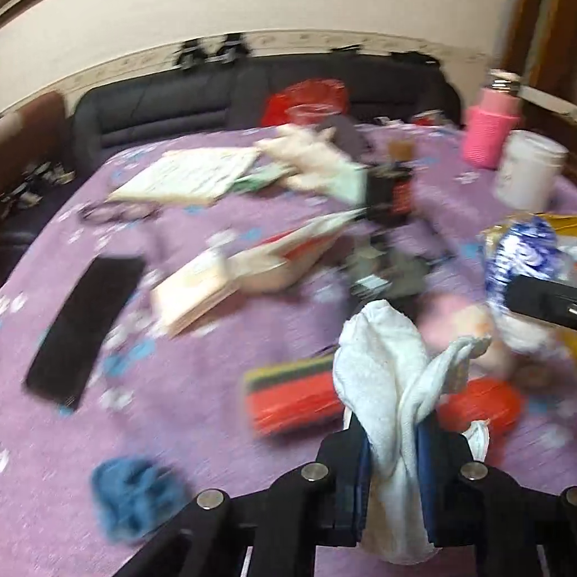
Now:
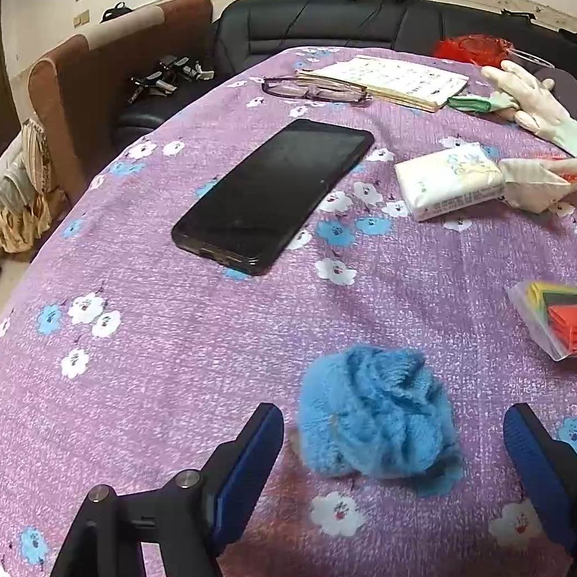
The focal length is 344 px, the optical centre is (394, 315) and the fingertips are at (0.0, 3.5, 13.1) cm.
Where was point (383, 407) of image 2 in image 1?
[118, 499]
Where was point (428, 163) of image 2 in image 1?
[179, 278]
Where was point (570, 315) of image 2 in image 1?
[266, 400]
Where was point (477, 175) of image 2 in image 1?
[206, 282]
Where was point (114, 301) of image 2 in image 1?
[2, 444]
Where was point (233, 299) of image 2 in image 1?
[63, 432]
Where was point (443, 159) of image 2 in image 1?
[188, 271]
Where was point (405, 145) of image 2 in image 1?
[175, 257]
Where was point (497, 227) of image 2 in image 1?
[240, 319]
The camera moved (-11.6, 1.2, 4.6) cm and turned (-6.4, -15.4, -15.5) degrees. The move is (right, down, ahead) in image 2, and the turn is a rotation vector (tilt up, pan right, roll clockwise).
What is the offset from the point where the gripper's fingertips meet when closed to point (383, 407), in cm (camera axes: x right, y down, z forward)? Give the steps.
Match in image 1: (118, 499)
Lens distortion: too large to triangulate
Depth by eye ≈ 10.5 cm
Right of the camera = (x − centre x) × depth / focal length = (383 − 394) × 10.5 / 344 = -0.3 cm
Down from the camera = (y − centre y) × depth / focal length = (407 − 315) × 10.5 / 344 = 2.8 cm
Offset = (right, down, depth) − fingertips = (-0.3, 2.8, 10.5) − (0.0, 3.5, 13.1) = (-0.3, -0.7, -2.6) cm
Between the fingers? maybe
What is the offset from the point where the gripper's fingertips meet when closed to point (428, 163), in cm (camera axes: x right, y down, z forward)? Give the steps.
Match in image 1: (179, 278)
Lens distortion: too large to triangulate
Depth by eye ≈ 21.6 cm
Right of the camera ≈ 2.4 cm
Down from the camera ≈ -10.3 cm
Offset = (right, down, depth) − fingertips = (2.4, -10.3, 21.6) − (0.0, 3.5, 13.1) = (2.4, -13.8, 8.5) cm
Between the fingers? no
